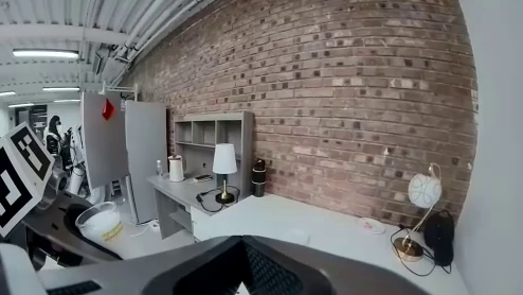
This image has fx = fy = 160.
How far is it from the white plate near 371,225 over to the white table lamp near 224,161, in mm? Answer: 902 mm.
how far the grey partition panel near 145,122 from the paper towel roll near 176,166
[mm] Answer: 777 mm.
